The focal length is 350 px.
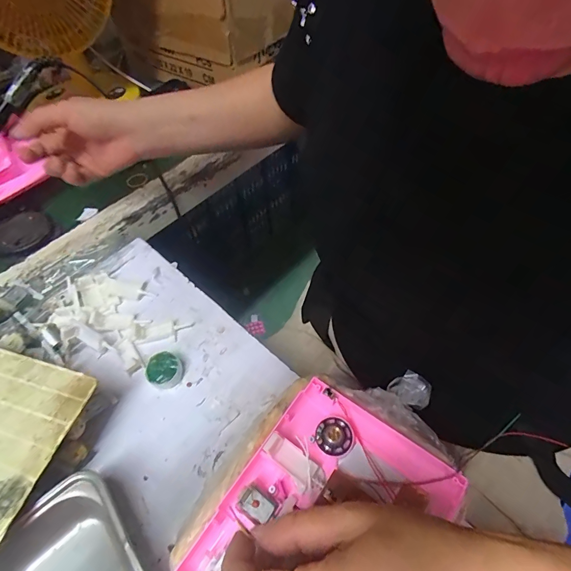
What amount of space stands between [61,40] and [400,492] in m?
0.704

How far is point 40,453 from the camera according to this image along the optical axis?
263 millimetres

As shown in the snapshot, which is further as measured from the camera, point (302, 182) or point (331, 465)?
point (302, 182)

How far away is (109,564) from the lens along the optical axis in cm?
26.1

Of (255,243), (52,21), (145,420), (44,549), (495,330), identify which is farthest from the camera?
(255,243)

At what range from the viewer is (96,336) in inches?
14.17

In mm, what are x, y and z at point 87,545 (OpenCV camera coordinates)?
(-150, 197, 265)

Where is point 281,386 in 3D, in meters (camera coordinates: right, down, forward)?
(-0.004, 0.097, 0.338)

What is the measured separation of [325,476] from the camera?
0.868 feet

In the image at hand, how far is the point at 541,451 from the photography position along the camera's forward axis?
341 millimetres

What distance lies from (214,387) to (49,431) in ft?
0.437

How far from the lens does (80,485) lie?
262 millimetres

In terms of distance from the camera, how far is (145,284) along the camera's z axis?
411 millimetres

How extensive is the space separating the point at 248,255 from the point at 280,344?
2.481ft

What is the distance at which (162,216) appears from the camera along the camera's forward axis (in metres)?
0.496

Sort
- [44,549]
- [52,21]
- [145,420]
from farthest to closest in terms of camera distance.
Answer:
1. [52,21]
2. [145,420]
3. [44,549]

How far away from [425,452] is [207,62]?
63.4cm

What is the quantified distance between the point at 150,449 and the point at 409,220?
1.237 feet

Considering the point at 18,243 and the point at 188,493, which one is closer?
the point at 188,493

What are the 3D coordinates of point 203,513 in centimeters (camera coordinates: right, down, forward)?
(-5.8, 16.1, 24.9)

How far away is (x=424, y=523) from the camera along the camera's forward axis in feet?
0.533

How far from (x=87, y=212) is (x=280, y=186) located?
81.4 centimetres

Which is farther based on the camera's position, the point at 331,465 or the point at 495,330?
the point at 495,330
